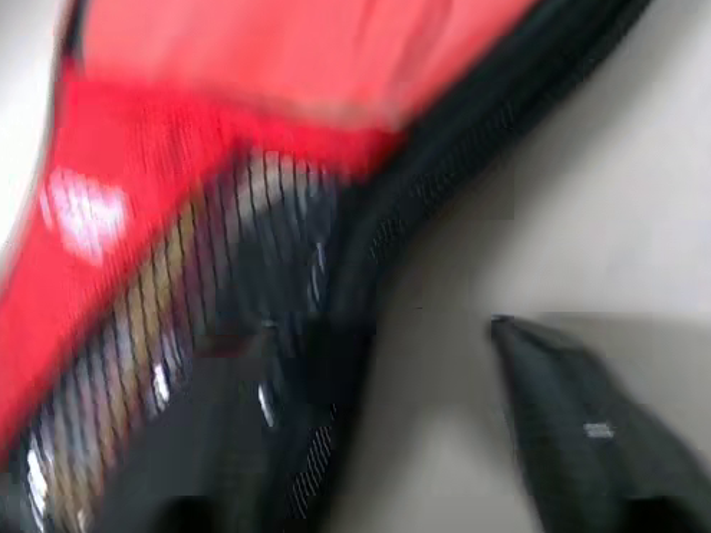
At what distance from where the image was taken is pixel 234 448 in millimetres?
67

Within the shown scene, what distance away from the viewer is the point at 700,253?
0.11 meters

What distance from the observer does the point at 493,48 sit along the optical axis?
0.374ft

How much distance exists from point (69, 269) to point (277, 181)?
0.201 ft

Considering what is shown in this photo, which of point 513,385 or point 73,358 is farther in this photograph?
point 73,358

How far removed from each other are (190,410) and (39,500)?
77 mm

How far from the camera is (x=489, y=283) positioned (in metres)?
0.12

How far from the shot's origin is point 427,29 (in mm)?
120

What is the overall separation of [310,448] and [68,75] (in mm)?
119

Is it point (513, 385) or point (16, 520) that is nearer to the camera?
point (513, 385)

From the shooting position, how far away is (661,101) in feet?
0.40

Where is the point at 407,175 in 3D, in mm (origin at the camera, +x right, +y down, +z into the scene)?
(10, -17, 108)

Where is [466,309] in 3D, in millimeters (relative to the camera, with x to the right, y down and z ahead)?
(24, 9, 124)

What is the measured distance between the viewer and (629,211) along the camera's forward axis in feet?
0.39

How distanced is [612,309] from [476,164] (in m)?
0.04

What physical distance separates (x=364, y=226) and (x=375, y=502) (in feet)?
0.20

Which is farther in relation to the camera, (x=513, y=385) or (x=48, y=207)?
(x=48, y=207)

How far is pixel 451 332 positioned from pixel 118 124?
94 mm

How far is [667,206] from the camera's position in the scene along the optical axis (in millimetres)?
116

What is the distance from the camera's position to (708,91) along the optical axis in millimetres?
118

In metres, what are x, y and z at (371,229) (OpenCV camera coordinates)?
(0.003, -0.007, 0.109)
